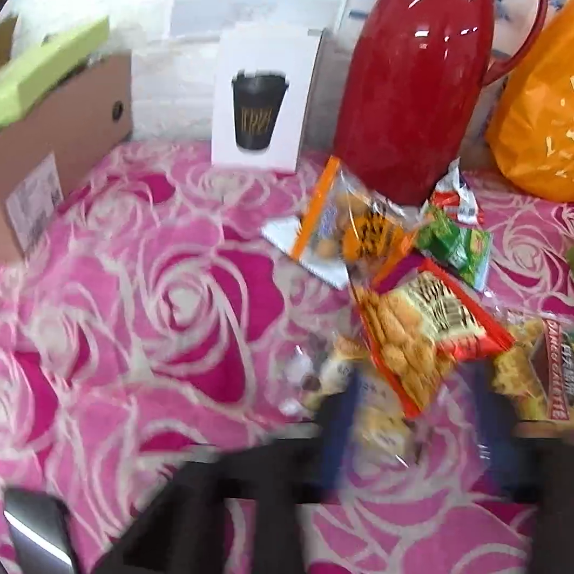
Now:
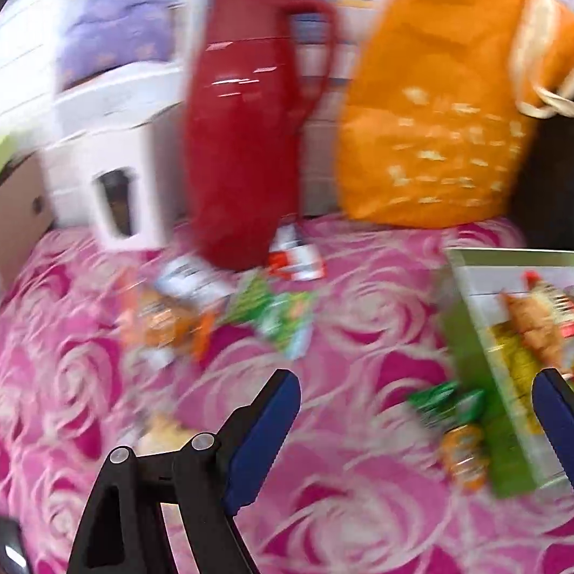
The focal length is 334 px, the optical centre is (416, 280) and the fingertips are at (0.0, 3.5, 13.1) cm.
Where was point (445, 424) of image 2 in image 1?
out of view
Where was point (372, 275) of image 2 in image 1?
[519, 229]
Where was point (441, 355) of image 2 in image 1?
out of view
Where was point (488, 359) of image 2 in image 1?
out of view
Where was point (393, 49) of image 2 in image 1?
out of view
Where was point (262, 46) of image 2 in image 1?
[469, 2]
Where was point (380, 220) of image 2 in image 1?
[521, 182]
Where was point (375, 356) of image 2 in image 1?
[539, 297]
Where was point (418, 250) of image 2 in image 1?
[549, 215]
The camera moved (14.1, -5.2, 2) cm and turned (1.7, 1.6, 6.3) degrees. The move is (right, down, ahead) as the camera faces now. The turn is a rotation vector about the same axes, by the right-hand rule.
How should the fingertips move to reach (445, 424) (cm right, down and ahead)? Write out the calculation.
In image 1: out of view, so can't triangulate
Depth: about 23.1 cm
Right of the camera: about 2.2 cm
Down from the camera: about 10.6 cm
From the fingertips = (right, down, depth) - fingertips = (2.2, 10.6, 23.1) - (0.0, 3.5, 13.1) = (2.2, 7.1, 10.0) cm
Is that point where the fingertips would close? no
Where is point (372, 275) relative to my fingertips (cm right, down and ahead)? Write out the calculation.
In image 1: (519, 229)
Lens distortion: small
With the camera's turn undone = (519, 229) rotated by (-1.7, -1.6, -6.3) degrees = (503, 229)
Disparity in x = 503 - 372 = 131 px
Pixels from centre = 503 - 416 = 87 px
Depth = (focal length * move right - pixels from centre * move ahead) / disparity = (334 * 14.1 - 87 * 2) / 131 = (4709.4 - 174) / 131 = 4535.4 / 131 = 34.6 cm
Right of the camera = (x - centre x) * depth / focal length = (372 - 416) * 34.6 / 334 = -4.6 cm
Down from the camera = (y - centre y) * depth / focal length = (275 - 280) * 34.6 / 334 = -0.5 cm
From the fingertips = (right, down, depth) - fingertips = (-4.6, -0.5, 34.6) - (0.0, 3.5, 13.1) = (-4.6, -4.0, 21.5) cm
Is that point where the fingertips would close? no
